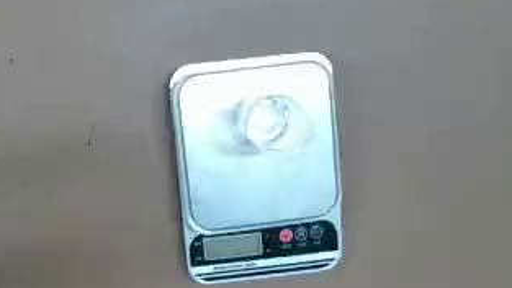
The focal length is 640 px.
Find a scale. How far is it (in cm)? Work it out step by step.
Location: (254, 120)
Edge pixels: (249, 60), (269, 275)
Size in the image = sqrt((269 - 249)^2 + (275 - 60)^2) = 216 px
Real size: about 20.1 cm
Depth = focal length * real size / size in the image = 640 * 20.1 / 216 = 59.6 cm
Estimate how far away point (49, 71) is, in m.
0.57
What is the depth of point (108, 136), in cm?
58.5
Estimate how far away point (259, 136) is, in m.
0.56
